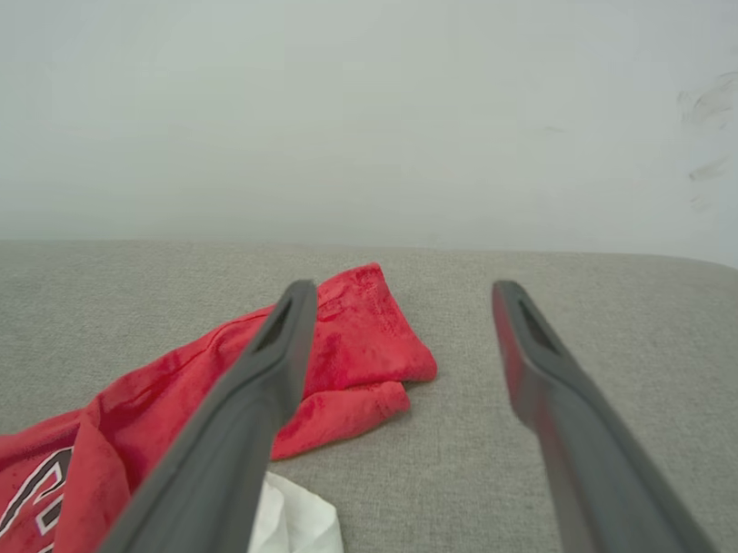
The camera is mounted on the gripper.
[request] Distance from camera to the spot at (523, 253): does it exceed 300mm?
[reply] yes
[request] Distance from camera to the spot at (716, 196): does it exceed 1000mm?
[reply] no
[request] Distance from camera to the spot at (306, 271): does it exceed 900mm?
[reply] no
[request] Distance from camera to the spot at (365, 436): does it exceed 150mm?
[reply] yes
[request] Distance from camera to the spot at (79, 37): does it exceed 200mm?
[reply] yes
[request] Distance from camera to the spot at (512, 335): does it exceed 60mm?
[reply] yes
